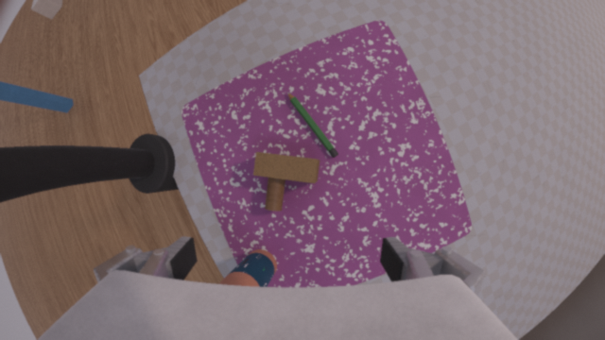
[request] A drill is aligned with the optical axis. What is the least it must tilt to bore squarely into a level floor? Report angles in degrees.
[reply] 7
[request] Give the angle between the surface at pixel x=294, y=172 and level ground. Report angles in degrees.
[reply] 0
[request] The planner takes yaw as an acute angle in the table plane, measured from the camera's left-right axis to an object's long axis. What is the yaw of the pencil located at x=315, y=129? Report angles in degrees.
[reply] 54
